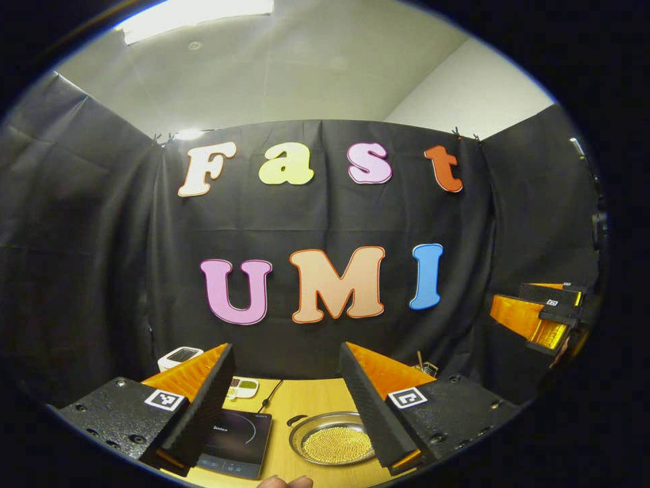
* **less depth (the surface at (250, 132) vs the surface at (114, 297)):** the surface at (114, 297)
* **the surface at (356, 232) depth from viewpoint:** 30.2 inches
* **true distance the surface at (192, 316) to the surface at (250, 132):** 36.7 inches
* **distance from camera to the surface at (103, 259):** 19.3 inches
